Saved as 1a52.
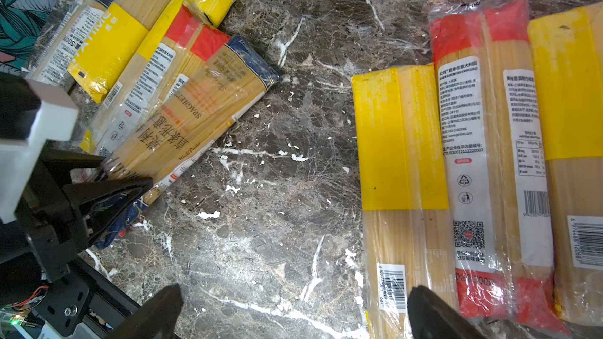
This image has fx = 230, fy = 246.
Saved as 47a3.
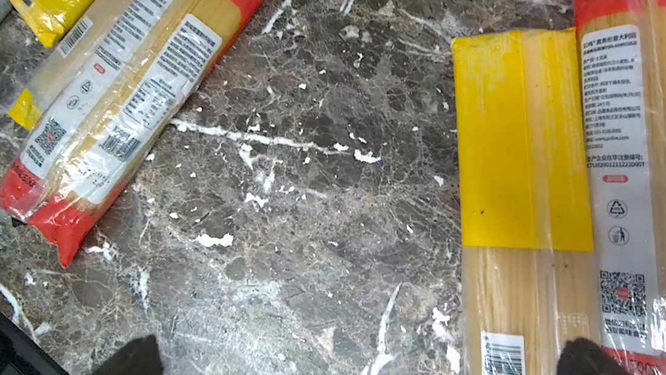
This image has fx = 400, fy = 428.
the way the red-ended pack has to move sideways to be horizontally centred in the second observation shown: right.
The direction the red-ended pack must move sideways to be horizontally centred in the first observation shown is left.
